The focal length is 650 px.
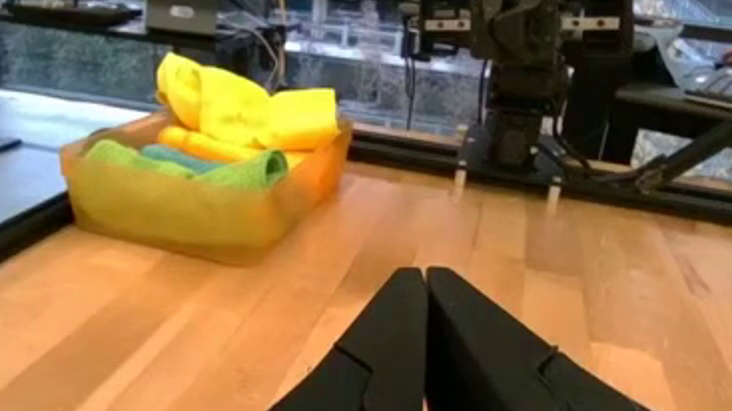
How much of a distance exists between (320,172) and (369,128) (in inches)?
10.34

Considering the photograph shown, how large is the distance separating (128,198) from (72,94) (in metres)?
3.465

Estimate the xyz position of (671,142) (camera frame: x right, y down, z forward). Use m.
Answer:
(0.525, -0.108, 1.108)

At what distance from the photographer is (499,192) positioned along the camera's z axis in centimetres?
72.7

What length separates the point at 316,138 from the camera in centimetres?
63.8

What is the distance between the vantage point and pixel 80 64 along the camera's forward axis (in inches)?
138.77

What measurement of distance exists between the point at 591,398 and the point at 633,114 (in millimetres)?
1131

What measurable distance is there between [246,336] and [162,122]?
32.0 cm

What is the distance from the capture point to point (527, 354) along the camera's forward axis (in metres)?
0.073

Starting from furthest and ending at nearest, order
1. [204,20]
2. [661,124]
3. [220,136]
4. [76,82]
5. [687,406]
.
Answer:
1. [76,82]
2. [204,20]
3. [661,124]
4. [220,136]
5. [687,406]

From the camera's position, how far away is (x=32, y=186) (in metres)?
2.785

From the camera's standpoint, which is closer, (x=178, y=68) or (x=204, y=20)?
(x=178, y=68)

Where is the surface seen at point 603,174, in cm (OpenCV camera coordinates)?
(28.1, -3.7, 76.4)

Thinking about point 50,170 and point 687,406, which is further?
point 50,170

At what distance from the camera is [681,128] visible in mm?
1069

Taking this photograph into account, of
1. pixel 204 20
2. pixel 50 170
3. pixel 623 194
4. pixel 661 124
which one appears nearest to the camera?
pixel 623 194

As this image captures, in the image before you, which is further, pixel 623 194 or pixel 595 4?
pixel 623 194

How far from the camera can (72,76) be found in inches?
140.10

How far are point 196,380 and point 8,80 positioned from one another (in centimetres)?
387.1

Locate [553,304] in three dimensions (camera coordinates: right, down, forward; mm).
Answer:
(144, 76, 501)

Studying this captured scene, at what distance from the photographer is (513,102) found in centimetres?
73.5

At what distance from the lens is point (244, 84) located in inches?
27.00

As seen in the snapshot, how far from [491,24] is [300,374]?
335 mm
